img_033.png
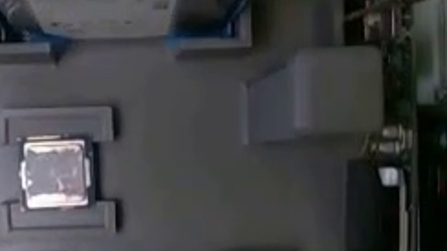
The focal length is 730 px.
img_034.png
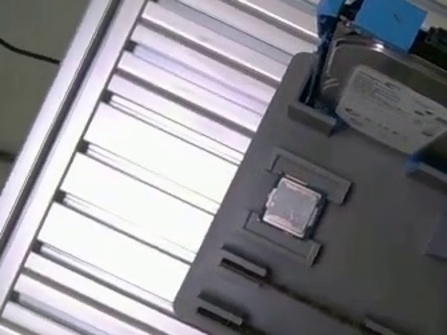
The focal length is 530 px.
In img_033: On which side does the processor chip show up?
left

